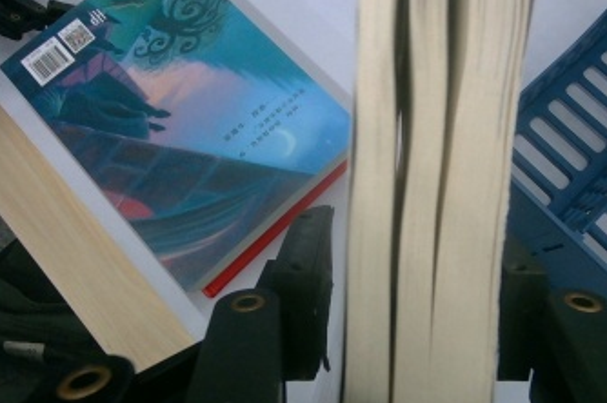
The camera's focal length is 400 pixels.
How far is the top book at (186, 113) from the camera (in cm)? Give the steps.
Actual size ~ 16.6 cm
Endpoints: (99, 186), (273, 42)
Size in pixels = sqrt((273 - 99)**2 + (186 - 42)**2) = 226 px
Distance from the camera = focal length * actual size / size in pixels = 400 * 16.6 / 226 = 29.4 cm
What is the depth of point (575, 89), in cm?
33.9
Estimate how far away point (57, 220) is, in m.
0.339
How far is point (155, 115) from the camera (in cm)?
29.2
